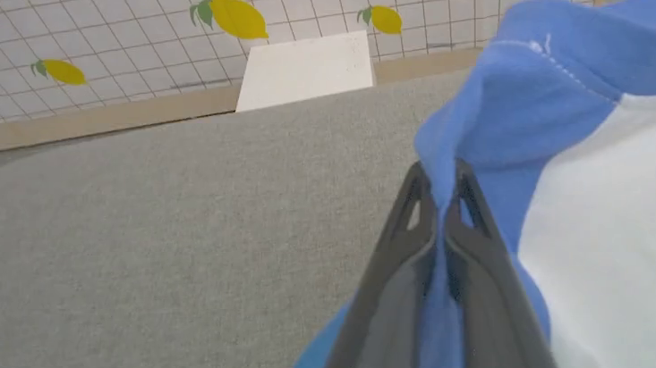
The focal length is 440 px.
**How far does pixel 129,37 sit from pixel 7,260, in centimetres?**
61.1 cm

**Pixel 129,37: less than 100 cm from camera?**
yes

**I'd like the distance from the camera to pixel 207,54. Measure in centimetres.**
84.3 cm

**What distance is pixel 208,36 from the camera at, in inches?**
32.0 in

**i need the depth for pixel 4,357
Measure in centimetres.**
25.7 cm

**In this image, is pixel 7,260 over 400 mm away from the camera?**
no

